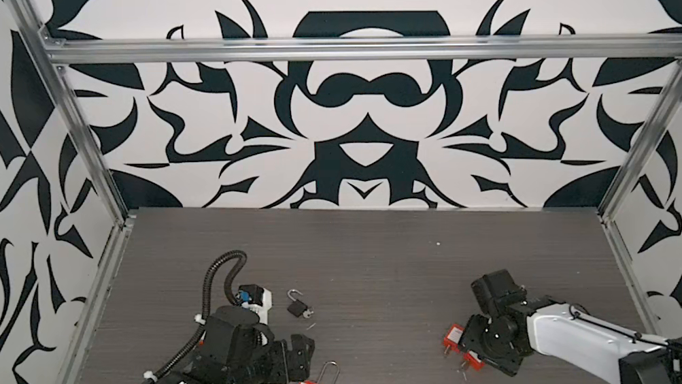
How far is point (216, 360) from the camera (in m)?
0.627
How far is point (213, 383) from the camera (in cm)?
63.2
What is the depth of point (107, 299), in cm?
109.8
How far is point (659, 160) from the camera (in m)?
1.107
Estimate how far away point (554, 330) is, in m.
0.649
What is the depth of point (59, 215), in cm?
104.5
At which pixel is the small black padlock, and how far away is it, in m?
(297, 307), 1.066 m
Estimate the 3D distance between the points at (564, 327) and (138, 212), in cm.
101.9
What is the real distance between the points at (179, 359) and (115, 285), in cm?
56.0
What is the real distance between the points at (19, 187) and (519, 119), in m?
0.993
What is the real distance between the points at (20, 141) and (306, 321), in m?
0.617
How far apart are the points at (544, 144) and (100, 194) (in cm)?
102.5
